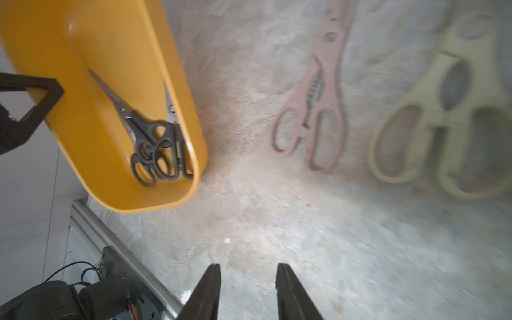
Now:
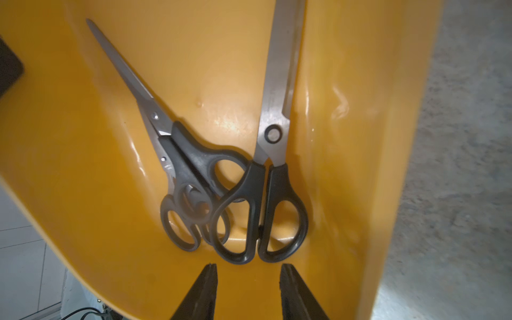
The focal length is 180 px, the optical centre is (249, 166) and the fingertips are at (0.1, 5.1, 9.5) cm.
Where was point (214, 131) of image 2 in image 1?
[151, 113]
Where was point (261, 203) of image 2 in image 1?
[176, 144]
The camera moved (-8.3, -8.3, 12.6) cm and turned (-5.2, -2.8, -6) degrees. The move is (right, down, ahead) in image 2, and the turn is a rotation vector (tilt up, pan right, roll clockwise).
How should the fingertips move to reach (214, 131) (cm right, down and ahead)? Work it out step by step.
In image 1: (151, 113)
Lens distortion: small, but non-square pixels can throw off triangulation
Depth by eye ≈ 11.3 cm
Right of the camera = (x - centre x) * depth / focal length = (214 - 249) * 11.3 / 180 = -2.2 cm
Down from the camera = (y - centre y) * depth / focal length = (131 - 166) * 11.3 / 180 = -2.2 cm
Offset = (right, down, depth) - fingertips = (-2.2, -2.2, 11.3) - (0.1, 5.1, 9.5) = (-2.3, -7.3, 1.8) cm
Between the fingers? no
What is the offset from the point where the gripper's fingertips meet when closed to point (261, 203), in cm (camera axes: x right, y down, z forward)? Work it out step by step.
In image 1: (176, 144)
Lens distortion: small
With the camera's turn undone = (176, 144) rotated by (5.2, 2.8, 6) degrees = (188, 121)
Disparity in y = 121 - 203 = -82 px
Pixels from centre = 121 - 166 = -45 px
Depth = (focal length * move down - pixels from centre * move ahead) / disparity = (180 * (-8.3) - (-45) * 12.6) / (-82) = (-1494 - (-567)) / (-82) = -927 / (-82) = 11.3 cm
Right of the camera = (x - centre x) * depth / focal length = (261 - 249) * 11.3 / 180 = 0.8 cm
Down from the camera = (y - centre y) * depth / focal length = (203 - 166) * 11.3 / 180 = 2.3 cm
Offset = (right, down, depth) - fingertips = (0.8, 2.3, 11.3) - (0.1, 5.1, 9.5) = (0.7, -2.8, 1.8) cm
Between the fingers? no
